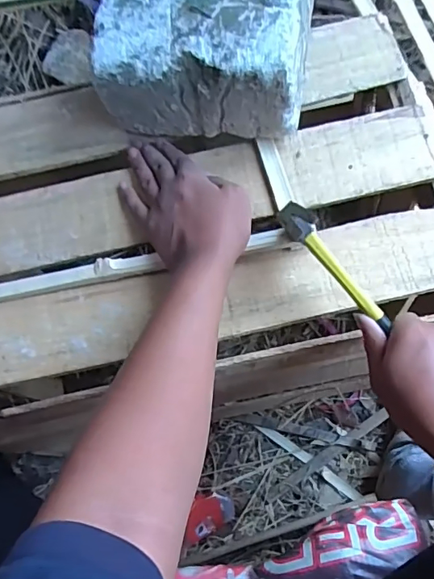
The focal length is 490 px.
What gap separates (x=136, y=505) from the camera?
30.1 cm

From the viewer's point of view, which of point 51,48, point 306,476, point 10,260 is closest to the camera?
point 10,260

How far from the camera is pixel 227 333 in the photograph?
48.1 cm

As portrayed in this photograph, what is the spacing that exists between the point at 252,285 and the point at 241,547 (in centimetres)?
44.3

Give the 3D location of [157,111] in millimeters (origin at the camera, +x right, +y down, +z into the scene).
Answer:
(-55, -173, 538)

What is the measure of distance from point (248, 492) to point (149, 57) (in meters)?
0.605

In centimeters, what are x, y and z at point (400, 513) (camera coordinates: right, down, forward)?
(22.2, 27.1, 54.5)

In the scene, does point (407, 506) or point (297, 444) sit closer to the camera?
point (407, 506)

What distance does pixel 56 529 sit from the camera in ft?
0.904

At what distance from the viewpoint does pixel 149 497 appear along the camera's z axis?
1.007ft

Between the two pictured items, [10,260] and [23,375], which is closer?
[23,375]

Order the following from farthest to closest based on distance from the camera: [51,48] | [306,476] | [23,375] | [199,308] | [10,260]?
[51,48] > [306,476] > [10,260] > [23,375] > [199,308]

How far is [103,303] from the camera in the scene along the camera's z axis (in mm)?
527

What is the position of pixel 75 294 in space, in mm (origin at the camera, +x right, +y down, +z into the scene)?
(-142, 8, 531)

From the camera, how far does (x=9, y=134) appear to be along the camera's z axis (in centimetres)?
61.2

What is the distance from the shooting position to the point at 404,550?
0.511m

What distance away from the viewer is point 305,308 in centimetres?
48.4

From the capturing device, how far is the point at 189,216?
482mm

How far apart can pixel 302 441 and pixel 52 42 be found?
33.58 inches

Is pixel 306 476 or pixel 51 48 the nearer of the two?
pixel 306 476

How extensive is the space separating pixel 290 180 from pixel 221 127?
0.289 ft

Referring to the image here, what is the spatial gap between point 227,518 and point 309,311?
0.435 metres

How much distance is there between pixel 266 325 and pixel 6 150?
35.2 centimetres
